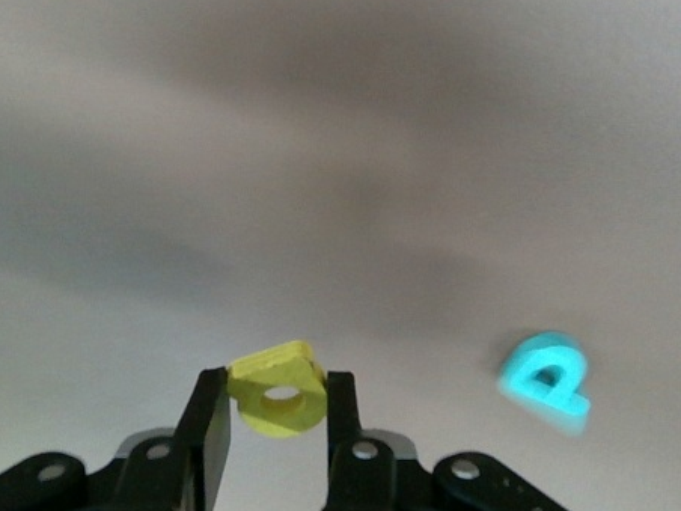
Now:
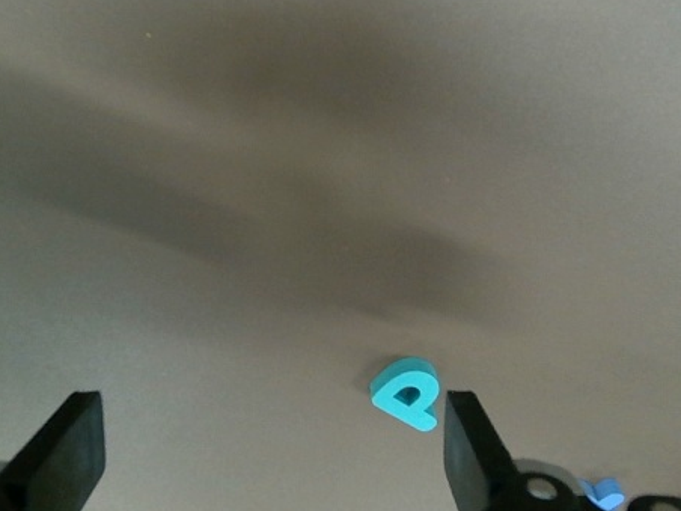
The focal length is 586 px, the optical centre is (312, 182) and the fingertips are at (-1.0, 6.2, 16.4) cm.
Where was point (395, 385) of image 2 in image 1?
[534, 365]
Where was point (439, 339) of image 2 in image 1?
[579, 309]
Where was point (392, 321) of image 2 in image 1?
[517, 291]
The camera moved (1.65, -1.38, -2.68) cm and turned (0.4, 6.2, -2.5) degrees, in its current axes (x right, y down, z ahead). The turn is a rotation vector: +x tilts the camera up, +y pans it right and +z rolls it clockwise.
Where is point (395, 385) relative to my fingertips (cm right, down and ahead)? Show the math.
Same point in image 1: (534, 365)
Lens distortion: small
Without the rotation = (534, 365) rotated by (-0.4, -6.2, 2.5) degrees = (457, 371)
Shift in x = 457 − 395 = 62 px
Pixels from centre = 457 − 312 = 145 px
Depth = (focal length × move right − pixels from centre × move ahead) / shift = (586 × 1.65 − 145 × (-2.68)) / 62 = (966.9 − (-388.6)) / 62 = 1355.5 / 62 = 21.9 cm
Right of the camera = (x − centre x) × depth / focal length = (395 − 312) × 21.9 / 586 = 3.1 cm
Down from the camera = (y − centre y) × depth / focal length = (385 − 182) × 21.9 / 586 = 7.6 cm
Offset = (right, down, depth) − fingertips = (3.1, 7.6, 21.9) − (-1.0, 6.2, 16.4) = (4.1, 1.4, 5.5) cm
Would the fingertips close on that exact spot? no
